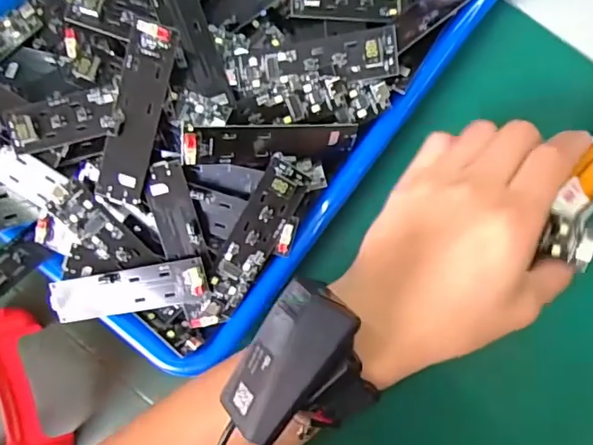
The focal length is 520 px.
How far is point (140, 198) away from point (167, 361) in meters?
0.090

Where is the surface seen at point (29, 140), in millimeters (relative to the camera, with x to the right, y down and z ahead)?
(-140, -42, 288)

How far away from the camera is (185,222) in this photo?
0.932 feet

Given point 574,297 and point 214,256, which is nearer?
point 214,256

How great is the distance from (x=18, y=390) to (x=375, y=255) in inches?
37.40

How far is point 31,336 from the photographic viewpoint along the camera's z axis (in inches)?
42.19

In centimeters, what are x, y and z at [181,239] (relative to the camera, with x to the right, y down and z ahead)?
(-6.2, 1.0, 28.5)

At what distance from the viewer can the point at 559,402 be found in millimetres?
313

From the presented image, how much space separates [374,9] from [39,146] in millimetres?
202

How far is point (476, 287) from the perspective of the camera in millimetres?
233

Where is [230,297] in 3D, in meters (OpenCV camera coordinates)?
(-0.036, 0.041, 0.286)

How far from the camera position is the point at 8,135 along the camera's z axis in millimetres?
292

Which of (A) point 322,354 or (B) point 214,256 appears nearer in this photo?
(A) point 322,354

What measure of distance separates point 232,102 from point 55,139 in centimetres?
9.5

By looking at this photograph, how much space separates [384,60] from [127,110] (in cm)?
13.2

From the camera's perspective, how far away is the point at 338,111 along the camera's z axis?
0.914 feet

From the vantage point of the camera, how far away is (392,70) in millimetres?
264

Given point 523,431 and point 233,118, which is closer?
point 233,118

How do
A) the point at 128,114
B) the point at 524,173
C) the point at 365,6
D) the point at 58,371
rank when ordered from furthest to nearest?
1. the point at 58,371
2. the point at 365,6
3. the point at 128,114
4. the point at 524,173

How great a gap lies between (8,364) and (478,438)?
94.6 cm

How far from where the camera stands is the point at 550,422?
312 mm

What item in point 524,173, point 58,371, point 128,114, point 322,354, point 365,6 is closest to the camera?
point 322,354

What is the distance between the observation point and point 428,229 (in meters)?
0.246
